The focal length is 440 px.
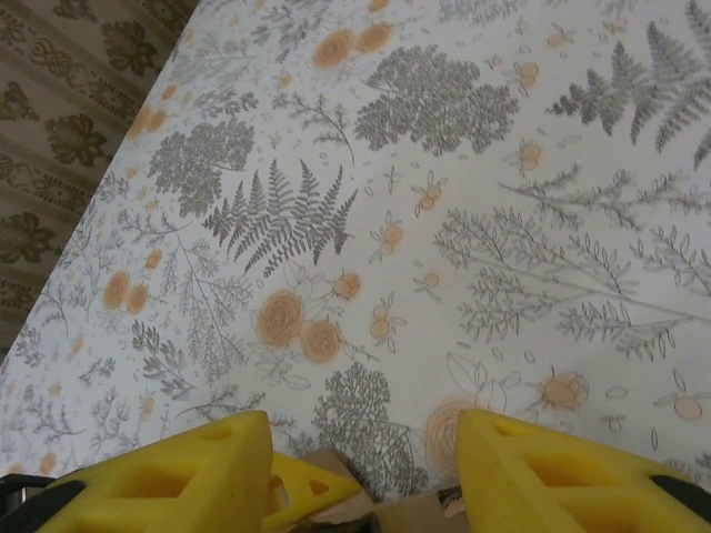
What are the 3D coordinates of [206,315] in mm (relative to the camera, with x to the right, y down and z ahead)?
(-121, 40, 345)

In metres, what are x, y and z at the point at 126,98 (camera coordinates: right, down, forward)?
(-0.315, -0.227, 0.581)

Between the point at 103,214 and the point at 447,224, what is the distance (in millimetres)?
407

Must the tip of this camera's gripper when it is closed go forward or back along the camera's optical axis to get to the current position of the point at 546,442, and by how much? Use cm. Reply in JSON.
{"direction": "back", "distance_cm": 1.9}

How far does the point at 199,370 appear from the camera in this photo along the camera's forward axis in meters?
0.328

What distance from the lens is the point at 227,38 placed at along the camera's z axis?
18.78 inches

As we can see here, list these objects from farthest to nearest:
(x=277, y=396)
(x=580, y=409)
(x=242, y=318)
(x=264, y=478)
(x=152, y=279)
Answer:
(x=152, y=279) → (x=242, y=318) → (x=277, y=396) → (x=580, y=409) → (x=264, y=478)

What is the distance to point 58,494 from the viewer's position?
0.198ft

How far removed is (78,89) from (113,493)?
625 millimetres

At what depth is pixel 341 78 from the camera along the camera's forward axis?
358 millimetres

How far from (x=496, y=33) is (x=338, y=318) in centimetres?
22.0

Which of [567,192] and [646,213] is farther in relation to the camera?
[567,192]

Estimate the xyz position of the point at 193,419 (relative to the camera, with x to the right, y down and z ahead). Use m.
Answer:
(-0.120, 0.112, 0.315)

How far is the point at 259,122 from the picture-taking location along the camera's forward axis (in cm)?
39.4

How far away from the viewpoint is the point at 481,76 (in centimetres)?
28.8

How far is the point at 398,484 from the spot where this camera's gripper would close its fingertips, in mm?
157

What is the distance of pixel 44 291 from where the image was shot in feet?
1.628

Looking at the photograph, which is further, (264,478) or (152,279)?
(152,279)

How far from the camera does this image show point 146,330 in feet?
1.238

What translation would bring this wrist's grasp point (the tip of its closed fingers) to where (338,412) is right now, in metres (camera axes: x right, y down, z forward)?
(-0.013, 0.052, 0.165)

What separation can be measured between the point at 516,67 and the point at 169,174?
0.339 meters

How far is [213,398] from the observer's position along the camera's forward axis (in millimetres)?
312

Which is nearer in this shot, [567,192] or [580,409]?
[580,409]

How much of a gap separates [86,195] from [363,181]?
458 mm

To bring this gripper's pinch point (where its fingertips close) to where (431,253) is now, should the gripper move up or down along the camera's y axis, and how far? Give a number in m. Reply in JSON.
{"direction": "up", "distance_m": 0.043}

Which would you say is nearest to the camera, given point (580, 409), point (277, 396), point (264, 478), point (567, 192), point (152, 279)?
point (264, 478)

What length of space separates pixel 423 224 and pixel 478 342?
81 millimetres
